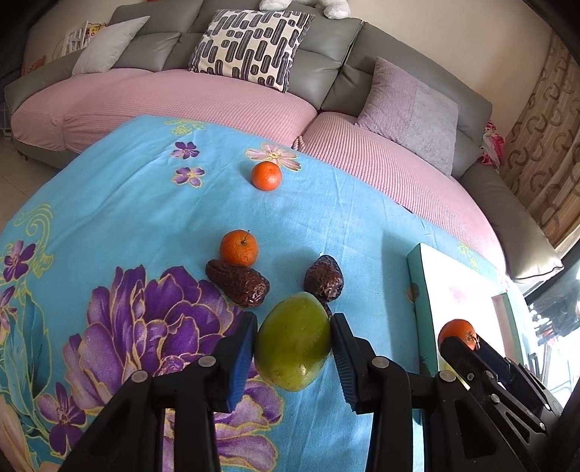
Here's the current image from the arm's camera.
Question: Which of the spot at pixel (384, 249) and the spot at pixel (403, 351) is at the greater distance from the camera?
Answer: spot at pixel (384, 249)

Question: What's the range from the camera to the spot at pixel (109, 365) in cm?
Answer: 10.4

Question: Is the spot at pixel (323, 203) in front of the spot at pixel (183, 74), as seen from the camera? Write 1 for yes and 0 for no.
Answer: 1

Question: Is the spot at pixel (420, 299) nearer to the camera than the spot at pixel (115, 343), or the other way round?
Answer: spot at pixel (115, 343)

